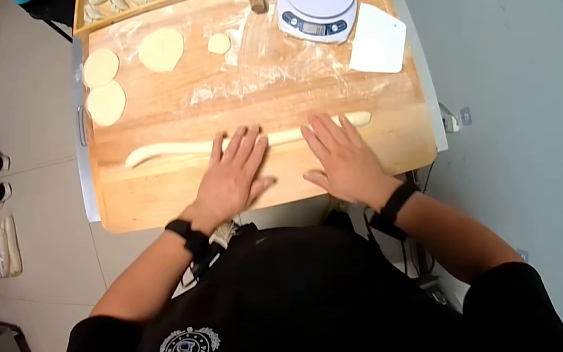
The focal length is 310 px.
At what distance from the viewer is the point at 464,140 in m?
0.918

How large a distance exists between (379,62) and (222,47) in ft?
1.002

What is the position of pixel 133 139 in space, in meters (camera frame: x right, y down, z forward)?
(-0.288, -0.064, 0.550)

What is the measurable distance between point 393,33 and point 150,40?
495 mm

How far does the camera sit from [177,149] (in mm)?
548

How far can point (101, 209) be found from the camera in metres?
0.545

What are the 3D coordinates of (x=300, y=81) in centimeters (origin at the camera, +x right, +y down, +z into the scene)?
(3.6, -17.3, 55.0)

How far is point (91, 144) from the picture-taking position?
1.793 feet

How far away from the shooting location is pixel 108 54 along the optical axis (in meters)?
0.539

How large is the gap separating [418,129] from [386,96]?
0.093m

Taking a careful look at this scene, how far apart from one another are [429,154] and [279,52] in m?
0.358

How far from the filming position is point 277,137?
0.541 metres

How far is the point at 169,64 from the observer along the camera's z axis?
0.543 m

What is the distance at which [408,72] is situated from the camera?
0.553 metres

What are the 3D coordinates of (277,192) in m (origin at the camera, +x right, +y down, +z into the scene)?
(-0.006, 0.029, 0.552)

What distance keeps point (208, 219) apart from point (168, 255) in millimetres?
87

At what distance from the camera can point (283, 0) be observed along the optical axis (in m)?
0.525

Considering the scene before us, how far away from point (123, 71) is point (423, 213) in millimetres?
604
